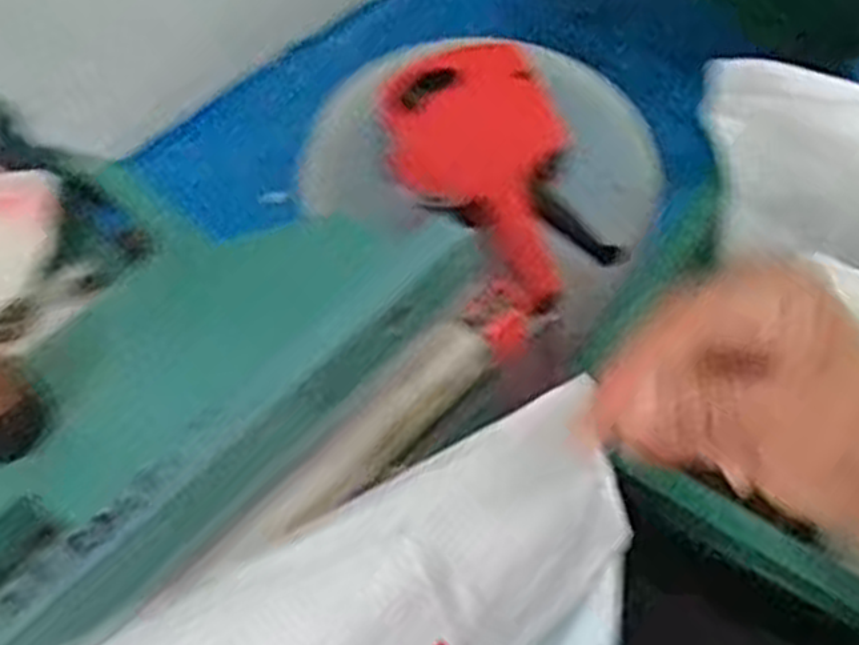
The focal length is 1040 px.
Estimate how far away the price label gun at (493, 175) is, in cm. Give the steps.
Edges: (406, 65), (558, 296)
True size ≈ 19.8 cm
Apparent size = √((558 - 406)² + (296 - 65)²) = 277 px
Depth = focal length × true size / apparent size = 1040 × 19.8 / 277 = 74.3 cm
